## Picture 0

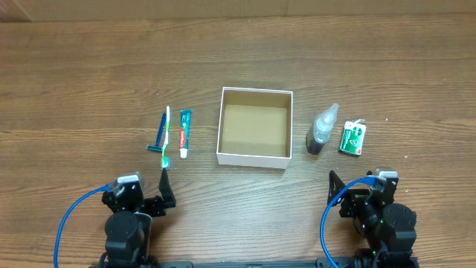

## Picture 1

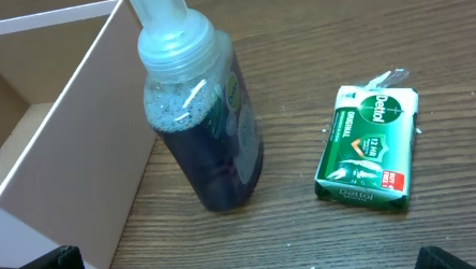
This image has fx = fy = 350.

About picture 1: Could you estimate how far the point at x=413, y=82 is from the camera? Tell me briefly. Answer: It's roughly 28.3 cm from the lens.
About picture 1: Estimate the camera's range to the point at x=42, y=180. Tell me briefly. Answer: The camera is 19.5 cm from the point at x=42, y=180.
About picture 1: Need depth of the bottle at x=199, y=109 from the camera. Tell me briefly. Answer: It's about 18.3 cm away.
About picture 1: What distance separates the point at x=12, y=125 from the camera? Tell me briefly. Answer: I'd say 38.1 cm.
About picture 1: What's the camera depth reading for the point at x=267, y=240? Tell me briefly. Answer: 22.8 cm.
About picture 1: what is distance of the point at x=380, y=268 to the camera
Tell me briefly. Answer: It's roughly 19.9 cm from the lens.
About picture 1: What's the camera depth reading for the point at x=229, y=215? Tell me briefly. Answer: Estimated at 24.8 cm.
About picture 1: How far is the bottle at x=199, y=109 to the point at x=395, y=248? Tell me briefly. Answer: Best guess: 14.1 cm.
